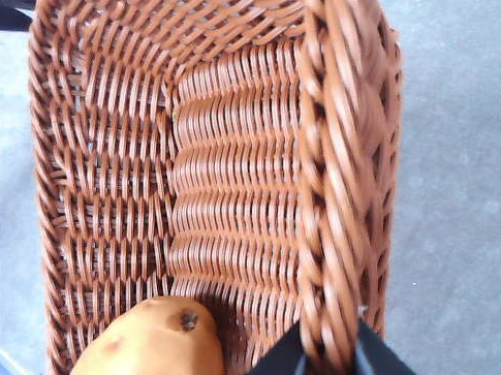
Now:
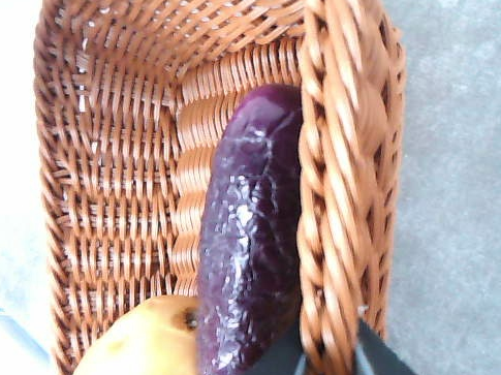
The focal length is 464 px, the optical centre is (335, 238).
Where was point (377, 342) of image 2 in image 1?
on the gripper
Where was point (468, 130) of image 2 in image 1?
hidden
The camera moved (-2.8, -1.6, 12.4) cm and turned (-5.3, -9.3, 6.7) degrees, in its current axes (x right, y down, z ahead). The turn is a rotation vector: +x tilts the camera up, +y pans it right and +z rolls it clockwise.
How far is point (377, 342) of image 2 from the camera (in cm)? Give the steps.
In image 1: it moves with the camera, so can't triangulate
Estimated depth ≈ 11.3 cm
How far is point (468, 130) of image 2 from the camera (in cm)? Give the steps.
In image 1: hidden, so can't triangulate
Estimated depth ≈ 26.2 cm
